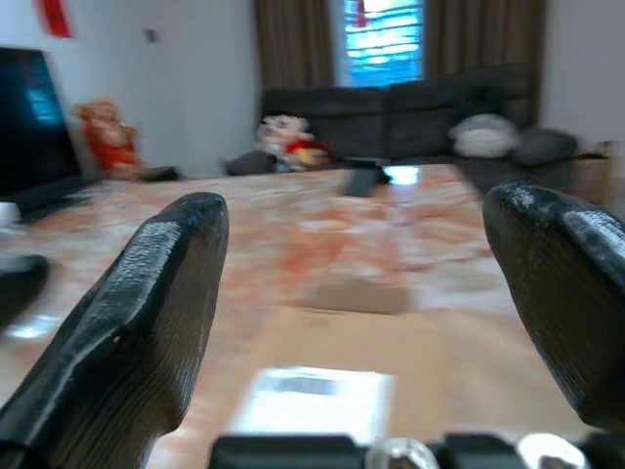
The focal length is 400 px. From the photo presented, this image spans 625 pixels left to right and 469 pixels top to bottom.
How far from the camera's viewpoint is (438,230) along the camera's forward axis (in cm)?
54.5

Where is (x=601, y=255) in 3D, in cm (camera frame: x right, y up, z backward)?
(4.6, -0.4, -6.2)

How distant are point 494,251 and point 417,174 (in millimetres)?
797

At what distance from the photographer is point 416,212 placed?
0.624m

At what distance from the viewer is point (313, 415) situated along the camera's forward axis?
0.826 ft

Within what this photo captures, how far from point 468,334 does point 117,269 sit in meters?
0.321

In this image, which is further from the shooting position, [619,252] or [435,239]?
[435,239]

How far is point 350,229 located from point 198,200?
19.89 inches

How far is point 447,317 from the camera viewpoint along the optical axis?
0.355 metres

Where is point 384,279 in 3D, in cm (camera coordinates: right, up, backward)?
(8.1, -5.2, -42.9)

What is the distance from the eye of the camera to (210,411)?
27.3cm

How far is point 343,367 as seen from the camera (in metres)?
0.290

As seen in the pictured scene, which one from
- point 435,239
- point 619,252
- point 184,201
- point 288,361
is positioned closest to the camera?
point 619,252

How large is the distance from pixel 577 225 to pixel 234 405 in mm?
259

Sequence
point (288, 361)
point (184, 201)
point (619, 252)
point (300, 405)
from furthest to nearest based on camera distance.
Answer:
point (288, 361) → point (300, 405) → point (184, 201) → point (619, 252)

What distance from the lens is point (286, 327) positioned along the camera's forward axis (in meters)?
0.357

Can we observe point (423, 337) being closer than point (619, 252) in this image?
No

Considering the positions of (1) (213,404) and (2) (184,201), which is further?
(1) (213,404)

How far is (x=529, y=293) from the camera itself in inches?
3.18

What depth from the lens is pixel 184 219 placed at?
0.074m

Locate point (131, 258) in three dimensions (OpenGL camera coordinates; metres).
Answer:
(-0.029, -0.004, -0.064)

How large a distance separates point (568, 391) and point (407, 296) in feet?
0.960

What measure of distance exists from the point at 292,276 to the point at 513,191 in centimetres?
38.6
